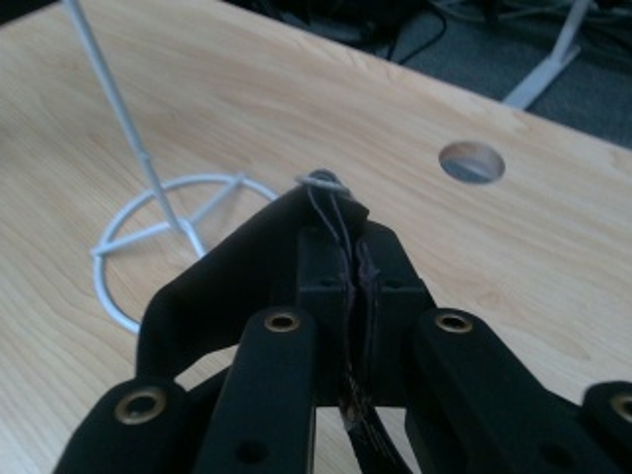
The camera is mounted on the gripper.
deeper of the spot at <409, 87> and the spot at <107, 336> = spot at <409, 87>
camera range to the spot at <473, 289> (cm) = 26.8
3D dist the spot at <425, 111> to the spot at <473, 289> (cm) = 18.1
closer one (the spot at <425, 111>, the spot at <401, 370>) = spot at <401, 370>
the spot at <107, 336>–the spot at <530, 360> distance (cm) = 24.4
the spot at <530, 360> camera range (cm) = 24.1
depth to the spot at <103, 247> (cm) = 28.6
estimated 3D distance, the spot at <409, 87> to the spot at <401, 370> (cm) = 36.5
